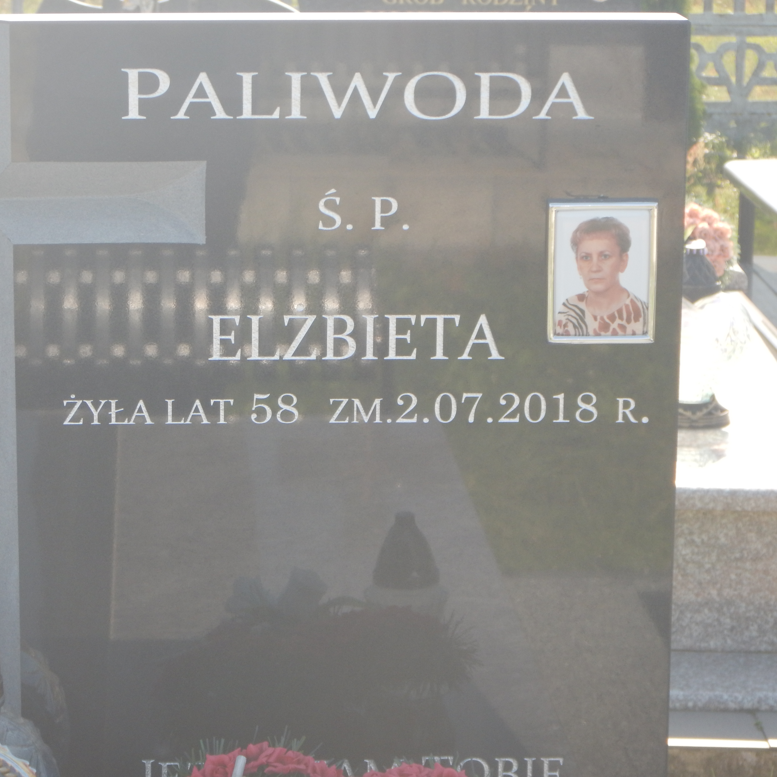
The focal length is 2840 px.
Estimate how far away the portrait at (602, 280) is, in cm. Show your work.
Edge pixels: (602, 201), (602, 343)
Actual size: about 13.1 cm
Size in pixels = 343 - 201 = 142 px
Depth = focal length * actual size / size in pixels = 2840 * 13.1 / 142 = 262.0 cm
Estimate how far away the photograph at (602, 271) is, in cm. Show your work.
Edge pixels: (602, 201), (602, 342)
Actual size: about 12.9 cm
Size in pixels = 342 - 201 = 141 px
Depth = focal length * actual size / size in pixels = 2840 * 12.9 / 141 = 259.8 cm
